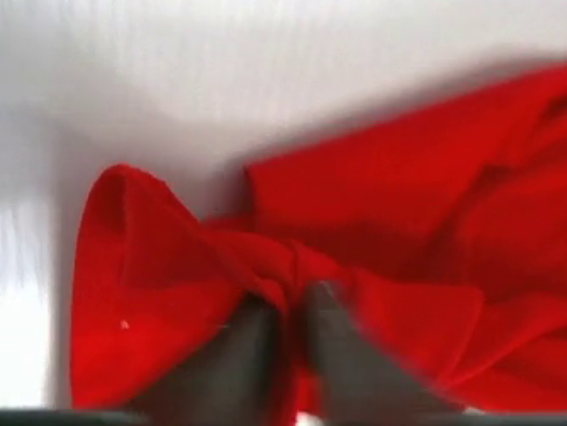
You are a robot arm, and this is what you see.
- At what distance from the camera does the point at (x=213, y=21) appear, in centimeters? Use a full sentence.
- The point at (x=213, y=21) lies at roughly 14.9 cm from the camera.
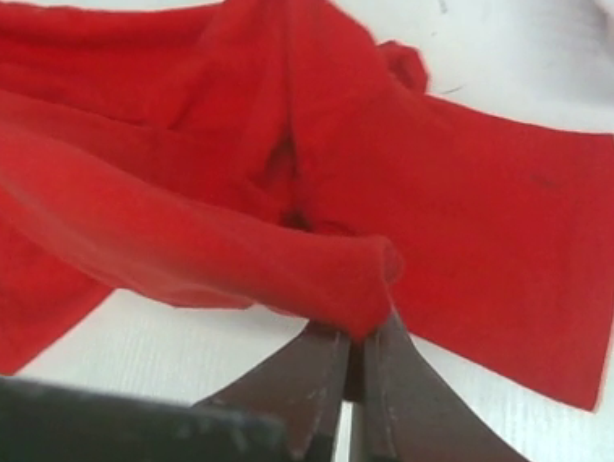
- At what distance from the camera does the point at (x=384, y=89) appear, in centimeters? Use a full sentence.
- The point at (x=384, y=89) lies at roughly 42.8 cm from the camera.
